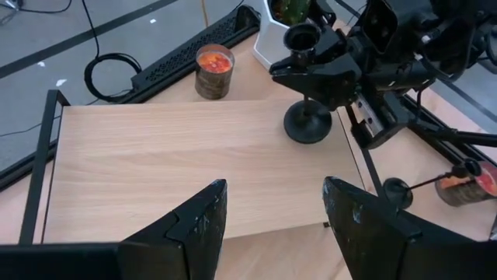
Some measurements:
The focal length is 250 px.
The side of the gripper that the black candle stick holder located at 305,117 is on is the right.
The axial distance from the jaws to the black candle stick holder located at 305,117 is twenty-six centimetres.
